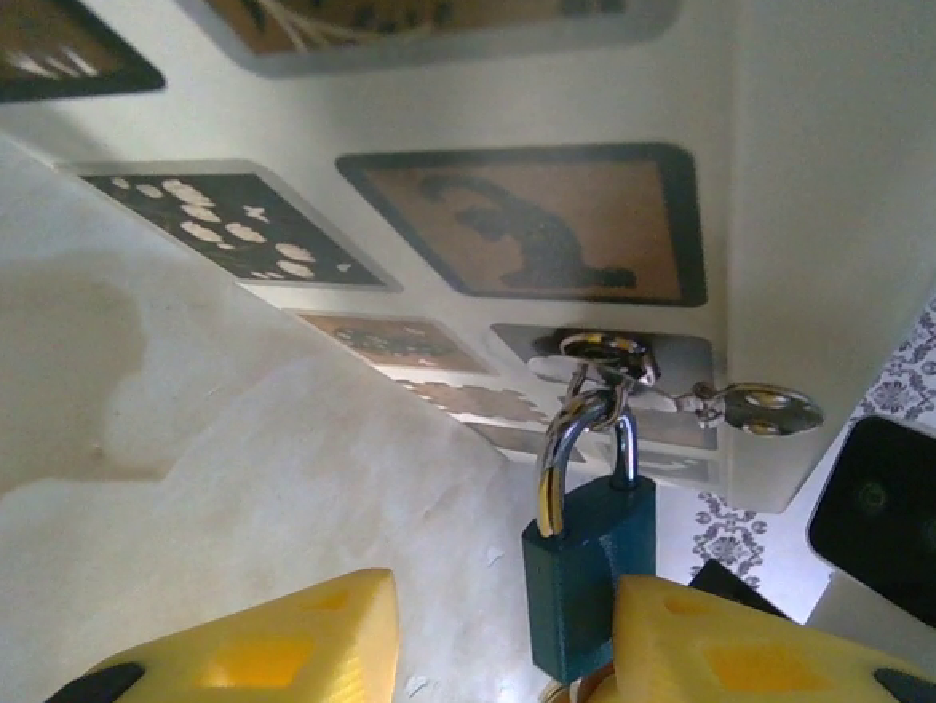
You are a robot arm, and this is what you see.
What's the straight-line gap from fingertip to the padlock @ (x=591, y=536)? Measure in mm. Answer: 16 millimetres.
